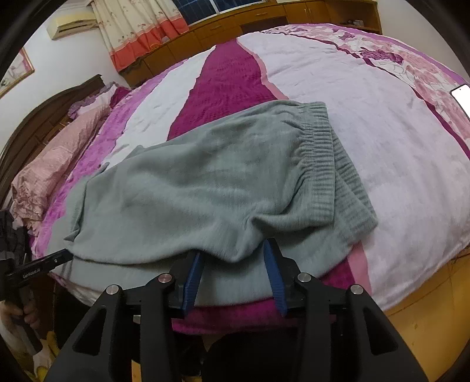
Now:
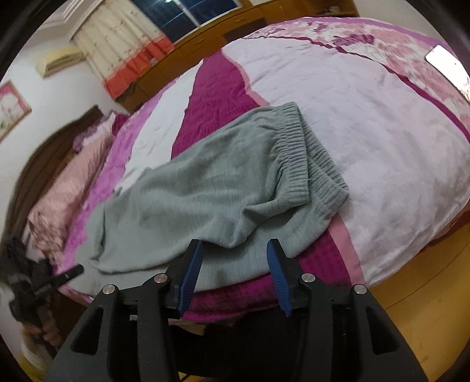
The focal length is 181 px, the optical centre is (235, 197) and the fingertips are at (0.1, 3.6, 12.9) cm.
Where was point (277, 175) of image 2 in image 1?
[297, 184]
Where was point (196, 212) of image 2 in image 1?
[193, 211]
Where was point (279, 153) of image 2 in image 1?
[303, 157]
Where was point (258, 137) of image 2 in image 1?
[281, 134]
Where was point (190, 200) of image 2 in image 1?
[186, 194]
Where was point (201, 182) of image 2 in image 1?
[202, 174]
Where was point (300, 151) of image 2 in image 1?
[328, 160]
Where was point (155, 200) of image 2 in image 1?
[144, 185]
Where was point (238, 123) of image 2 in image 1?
[254, 113]
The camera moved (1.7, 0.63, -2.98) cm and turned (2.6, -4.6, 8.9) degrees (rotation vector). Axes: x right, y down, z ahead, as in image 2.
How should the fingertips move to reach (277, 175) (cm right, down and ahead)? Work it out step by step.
Same point in image 1: (297, 184)
Lens distortion: small
Without the rotation = (297, 184) rotated by (-2.6, 4.6, -8.9) degrees = (311, 181)
Shift in x = 311 - 277 = 34 px
Pixels from centre = 311 - 235 = 76 px
Depth = (focal length * move right - pixels from centre * move ahead) / shift = (181 * 1.7 - 76 * (-2.98)) / 34 = (307.7 - (-226.48)) / 34 = 534.18 / 34 = 15.7 cm
Right of the camera ~ 3.8 cm
Down from the camera ~ -1.9 cm
From the fingertips = (right, down, depth) - fingertips = (3.8, -1.9, 15.7) - (0.1, 3.6, 12.9) = (3.7, -5.5, 2.8) cm
Between the fingers? no
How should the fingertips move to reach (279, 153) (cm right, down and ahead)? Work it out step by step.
Same point in image 1: (303, 157)
Lens distortion: small
Without the rotation = (303, 157) rotated by (-2.6, 4.6, -8.9) degrees = (313, 153)
Shift in x = 313 - 279 = 34 px
Pixels from centre = 313 - 235 = 78 px
Depth = (focal length * move right - pixels from centre * move ahead) / shift = (181 * 1.7 - 78 * (-2.98)) / 34 = (307.7 - (-232.44)) / 34 = 540.14 / 34 = 15.9 cm
Right of the camera ~ 4.0 cm
Down from the camera ~ -4.0 cm
From the fingertips = (right, down, depth) - fingertips = (4.0, -4.0, 15.9) - (0.1, 3.6, 12.9) = (3.9, -7.6, 3.0) cm
Between the fingers? no
